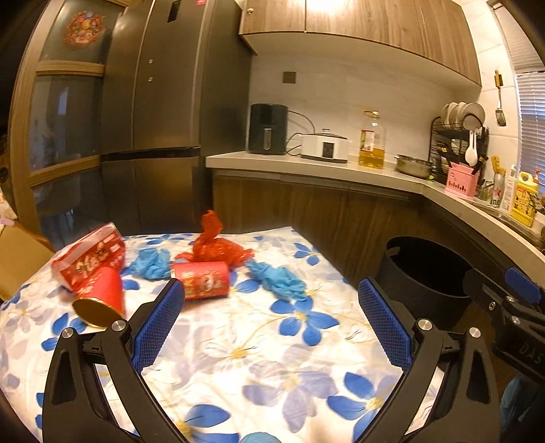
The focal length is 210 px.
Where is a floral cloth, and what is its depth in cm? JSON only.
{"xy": [250, 362], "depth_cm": 20.5}
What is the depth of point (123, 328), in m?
0.059
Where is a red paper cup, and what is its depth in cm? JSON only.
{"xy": [203, 279], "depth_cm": 26.9}
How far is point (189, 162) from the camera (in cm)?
79.0
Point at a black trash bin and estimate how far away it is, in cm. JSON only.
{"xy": [421, 274], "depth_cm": 40.4}
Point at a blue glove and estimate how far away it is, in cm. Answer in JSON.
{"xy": [279, 280], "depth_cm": 32.0}
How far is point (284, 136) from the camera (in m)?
1.139
